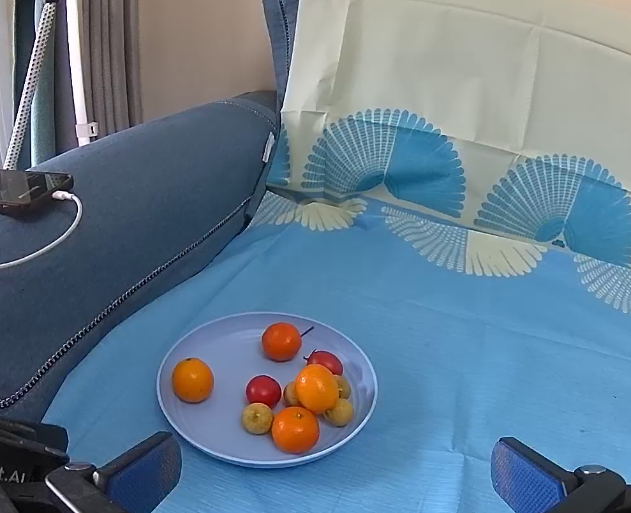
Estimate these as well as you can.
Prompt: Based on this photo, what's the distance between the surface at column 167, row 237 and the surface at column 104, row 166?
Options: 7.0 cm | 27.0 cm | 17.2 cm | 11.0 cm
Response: 11.0 cm

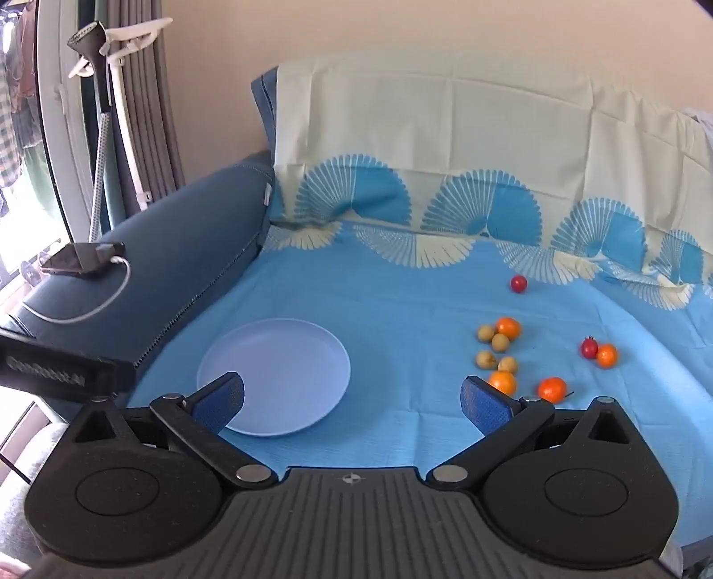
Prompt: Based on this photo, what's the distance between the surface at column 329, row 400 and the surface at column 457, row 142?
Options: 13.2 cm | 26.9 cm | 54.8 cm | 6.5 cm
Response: 54.8 cm

